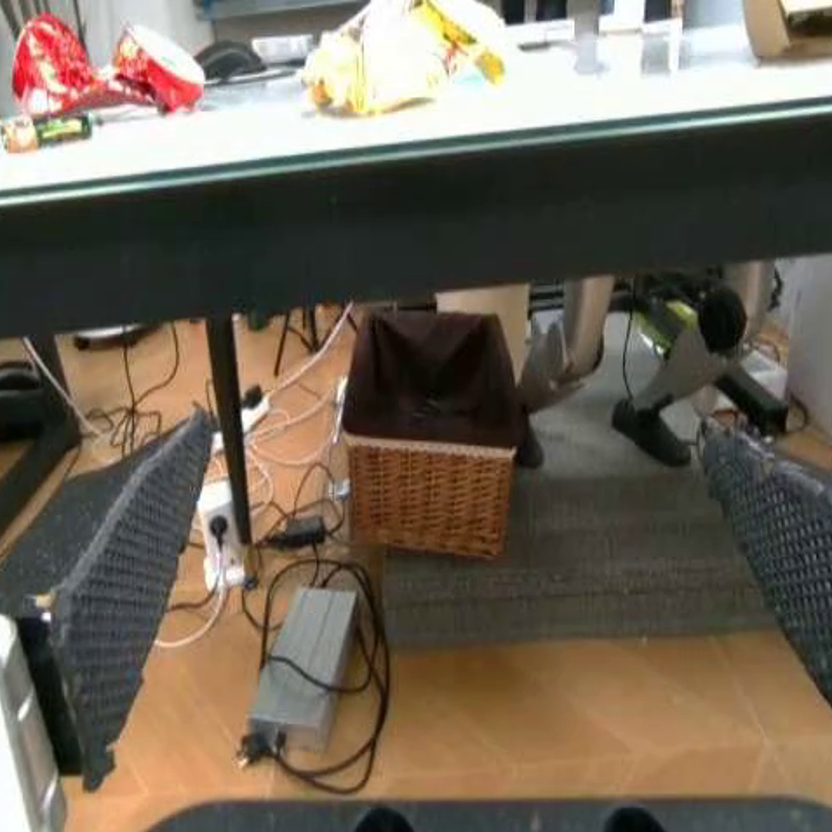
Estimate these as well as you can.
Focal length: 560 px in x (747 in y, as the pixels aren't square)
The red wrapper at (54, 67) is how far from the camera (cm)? Its depth is about 38 cm.
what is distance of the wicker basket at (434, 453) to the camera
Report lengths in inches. 39 in or so.
